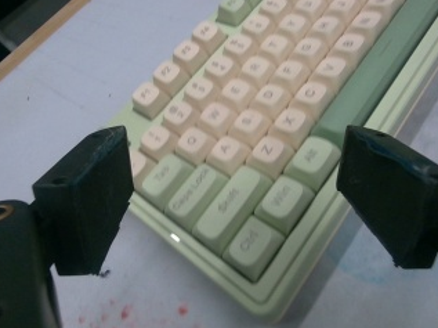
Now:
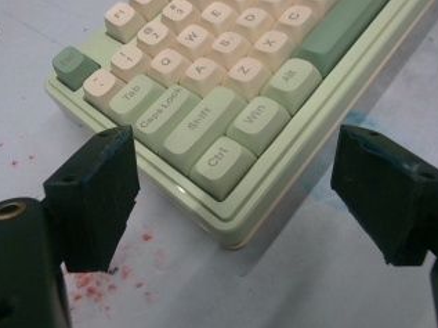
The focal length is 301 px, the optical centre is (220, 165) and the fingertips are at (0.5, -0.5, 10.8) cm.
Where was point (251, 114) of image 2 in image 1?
[278, 195]
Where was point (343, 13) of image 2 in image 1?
[357, 89]
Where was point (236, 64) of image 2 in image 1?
[259, 143]
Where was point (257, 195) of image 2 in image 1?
[289, 276]
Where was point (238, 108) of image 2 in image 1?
[264, 188]
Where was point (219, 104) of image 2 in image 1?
[246, 185]
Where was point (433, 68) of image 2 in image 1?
out of view
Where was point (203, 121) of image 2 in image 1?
[233, 202]
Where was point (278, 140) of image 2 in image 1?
[305, 219]
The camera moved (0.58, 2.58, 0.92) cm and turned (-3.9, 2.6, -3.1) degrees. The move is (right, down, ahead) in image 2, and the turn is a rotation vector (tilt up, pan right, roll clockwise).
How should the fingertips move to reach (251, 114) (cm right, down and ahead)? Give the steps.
Match in image 1: (278, 195)
Lens distortion: small
Corrected for the turn = (278, 195) rotated by (3.9, -2.6, 3.1) degrees = (263, 177)
Disparity in y = 177 − 114 = 63 px
Pixels from centre = 177 − 165 = 12 px
Depth = (focal length × move down − pixels from centre × move ahead) ÷ disparity = (301 × 2.58 − 12 × 0.92) ÷ 63 = (776.58 − 11.04) ÷ 63 = 765.54 ÷ 63 = 12.2 cm
Right of the camera = (x − centre x) × depth ÷ focal length = (251 − 220) × 12.2 ÷ 301 = 1.3 cm
Down from the camera = (y − centre y) × depth ÷ focal length = (114 − 165) × 12.2 ÷ 301 = -2.1 cm
From the fingertips = (right, down, depth) − fingertips = (1.3, -2.1, 12.2) − (0.5, -0.5, 10.8) = (0.8, -1.6, 1.4) cm
Between the fingers? no
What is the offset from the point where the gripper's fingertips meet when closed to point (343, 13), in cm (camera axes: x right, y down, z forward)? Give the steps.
Match in image 1: (357, 89)
Lens distortion: small
Corrected for the turn = (357, 89) rotated by (3.9, -2.6, 3.1) degrees = (348, 76)
Disparity in y = 76 − 13 = 63 px
Pixels from centre = 76 − 165 = -89 px
Depth = (focal length × move down − pixels from centre × move ahead) ÷ disparity = (301 × 2.58 − (-89) × 0.92) ÷ 63 = (776.58 − (-81.88)) ÷ 63 = 858.46 ÷ 63 = 13.6 cm
Right of the camera = (x − centre x) × depth ÷ focal length = (343 − 220) × 13.6 ÷ 301 = 5.6 cm
Down from the camera = (y − centre y) × depth ÷ focal length = (13 − 165) × 13.6 ÷ 301 = -6.9 cm
From the fingertips = (right, down, depth) − fingertips = (5.6, -6.9, 13.6) − (0.5, -0.5, 10.8) = (5.1, -6.4, 2.8) cm
Between the fingers? no
